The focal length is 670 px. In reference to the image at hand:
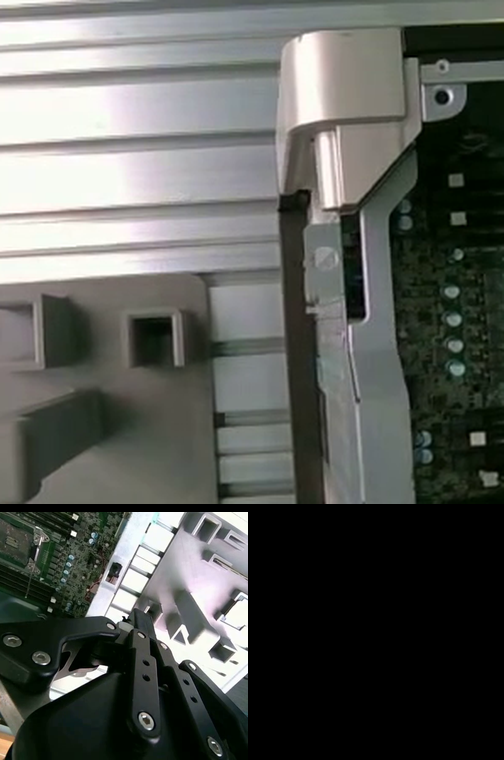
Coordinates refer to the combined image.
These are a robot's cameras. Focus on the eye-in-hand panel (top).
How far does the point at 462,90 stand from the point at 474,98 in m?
0.021

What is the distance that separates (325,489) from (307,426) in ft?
0.112

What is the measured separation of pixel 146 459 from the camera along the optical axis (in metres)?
0.366

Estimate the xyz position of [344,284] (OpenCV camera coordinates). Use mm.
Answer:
(31, 11, 226)

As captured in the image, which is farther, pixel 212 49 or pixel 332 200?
pixel 212 49

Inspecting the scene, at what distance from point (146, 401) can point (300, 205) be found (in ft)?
0.449

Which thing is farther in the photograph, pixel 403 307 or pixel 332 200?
pixel 403 307

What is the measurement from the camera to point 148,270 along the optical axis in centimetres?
38.4

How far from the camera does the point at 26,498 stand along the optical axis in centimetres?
23.1

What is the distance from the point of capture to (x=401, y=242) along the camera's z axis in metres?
0.362

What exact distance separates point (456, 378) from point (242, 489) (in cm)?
13.3

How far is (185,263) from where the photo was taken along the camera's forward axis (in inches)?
15.11

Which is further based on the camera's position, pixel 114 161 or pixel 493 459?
pixel 114 161

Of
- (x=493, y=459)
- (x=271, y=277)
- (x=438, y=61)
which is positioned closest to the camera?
(x=438, y=61)

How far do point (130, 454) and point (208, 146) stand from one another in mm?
179

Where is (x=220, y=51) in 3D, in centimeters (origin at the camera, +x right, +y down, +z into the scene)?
(-1.8, -11.5, 39.8)

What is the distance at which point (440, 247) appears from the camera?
1.184 feet

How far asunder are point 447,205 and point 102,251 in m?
0.192

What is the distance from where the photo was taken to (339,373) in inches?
10.09

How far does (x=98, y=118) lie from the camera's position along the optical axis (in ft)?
1.293

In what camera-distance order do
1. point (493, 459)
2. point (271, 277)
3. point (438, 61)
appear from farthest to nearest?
point (271, 277), point (493, 459), point (438, 61)

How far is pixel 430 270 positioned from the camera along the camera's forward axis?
36.0 centimetres

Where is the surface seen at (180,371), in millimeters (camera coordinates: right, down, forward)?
(-40, 66, 371)
